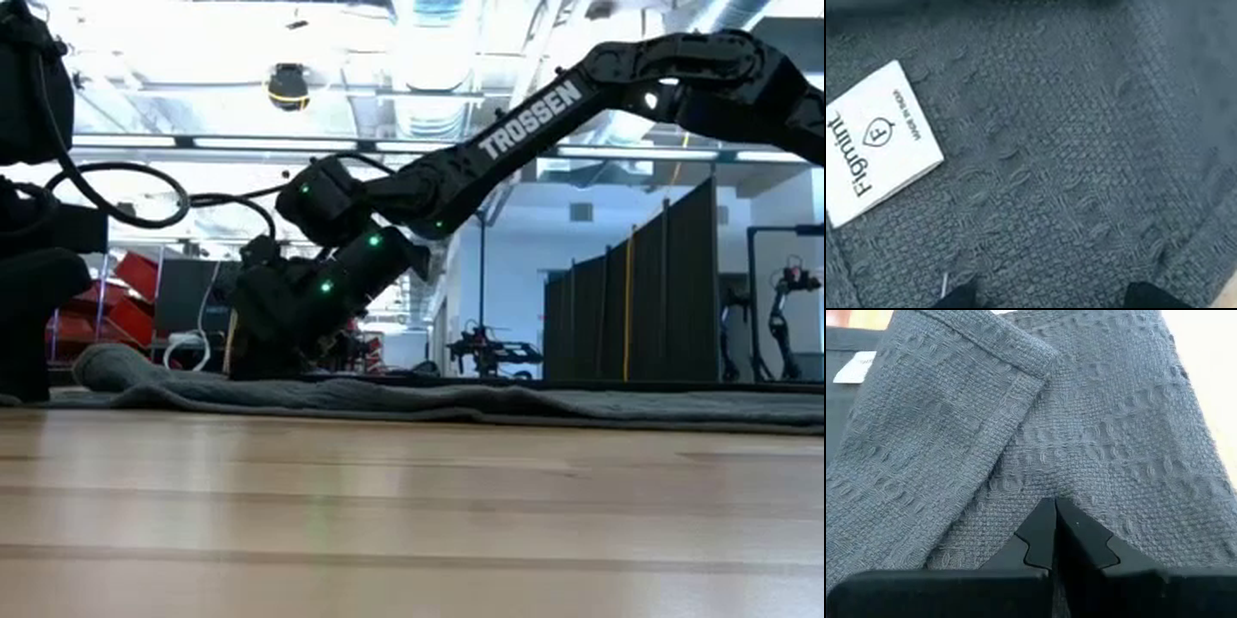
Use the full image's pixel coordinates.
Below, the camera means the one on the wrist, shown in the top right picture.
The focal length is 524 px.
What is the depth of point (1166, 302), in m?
0.10
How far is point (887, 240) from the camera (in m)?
0.11
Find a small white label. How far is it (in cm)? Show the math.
Pixel: (867, 145)
Edge pixels: (837, 97), (894, 192)
Apparent size = √((894 - 837)² + (192 - 97)²) = 111 px
Real size ≈ 2.5 cm
Distance = focal length × real size / apparent size = 524 × 2.5 / 111 = 11.8 cm
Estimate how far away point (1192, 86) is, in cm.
10.7
